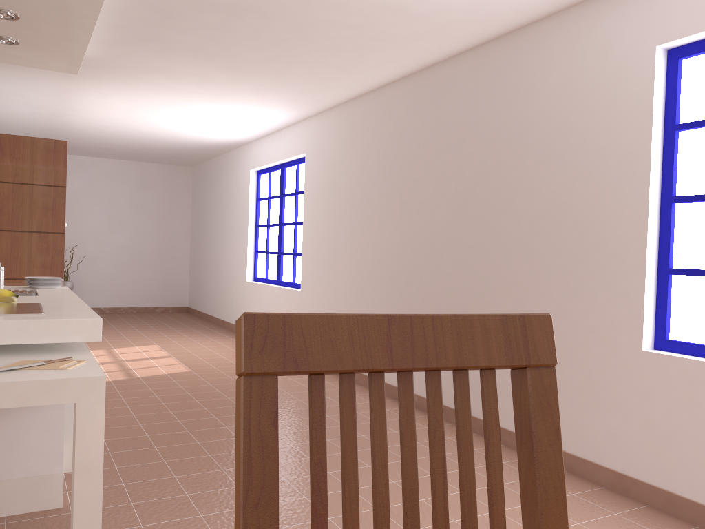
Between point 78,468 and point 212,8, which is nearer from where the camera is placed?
point 78,468

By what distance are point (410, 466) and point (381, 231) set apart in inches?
174

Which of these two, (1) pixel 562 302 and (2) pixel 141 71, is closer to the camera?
(1) pixel 562 302

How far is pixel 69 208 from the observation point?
9581mm

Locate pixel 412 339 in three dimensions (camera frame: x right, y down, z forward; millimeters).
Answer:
(59, 74, 606)

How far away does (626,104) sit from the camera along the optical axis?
300cm

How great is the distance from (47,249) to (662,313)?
4713 mm

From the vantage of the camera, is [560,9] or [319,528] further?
[560,9]

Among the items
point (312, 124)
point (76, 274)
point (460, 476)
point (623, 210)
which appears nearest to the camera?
point (460, 476)

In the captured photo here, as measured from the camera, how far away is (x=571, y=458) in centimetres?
323

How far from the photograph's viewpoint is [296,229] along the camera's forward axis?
6796mm

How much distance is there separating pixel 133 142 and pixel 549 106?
20.6 feet

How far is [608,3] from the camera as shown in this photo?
122 inches

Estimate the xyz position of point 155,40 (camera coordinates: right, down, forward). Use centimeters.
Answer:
(-132, -150, 410)

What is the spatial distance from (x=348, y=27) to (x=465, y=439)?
3.51m

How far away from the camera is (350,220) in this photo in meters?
5.45

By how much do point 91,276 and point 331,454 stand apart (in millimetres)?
7613

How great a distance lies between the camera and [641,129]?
2.92m

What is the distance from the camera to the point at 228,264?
8582 mm

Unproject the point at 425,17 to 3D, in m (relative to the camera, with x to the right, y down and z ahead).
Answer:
(0.42, -1.43, 3.53)

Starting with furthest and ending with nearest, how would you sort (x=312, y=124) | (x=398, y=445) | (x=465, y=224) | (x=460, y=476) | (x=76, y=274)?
(x=76, y=274), (x=312, y=124), (x=465, y=224), (x=398, y=445), (x=460, y=476)

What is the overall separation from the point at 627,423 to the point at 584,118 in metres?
1.57

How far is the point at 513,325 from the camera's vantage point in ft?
2.10
